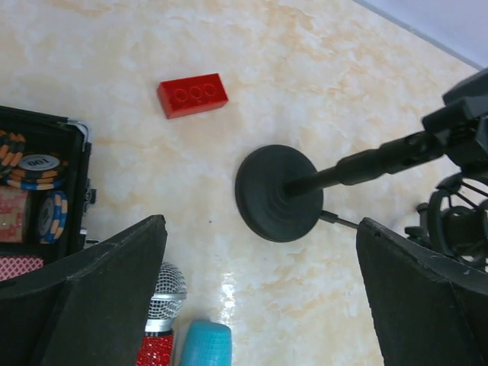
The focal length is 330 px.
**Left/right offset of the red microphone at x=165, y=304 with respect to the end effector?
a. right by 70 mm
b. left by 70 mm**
b. left by 70 mm

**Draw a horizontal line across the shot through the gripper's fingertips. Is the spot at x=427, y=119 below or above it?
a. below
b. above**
b. above

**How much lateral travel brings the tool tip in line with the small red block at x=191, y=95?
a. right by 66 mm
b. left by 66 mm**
b. left by 66 mm

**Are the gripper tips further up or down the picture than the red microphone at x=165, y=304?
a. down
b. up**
b. up

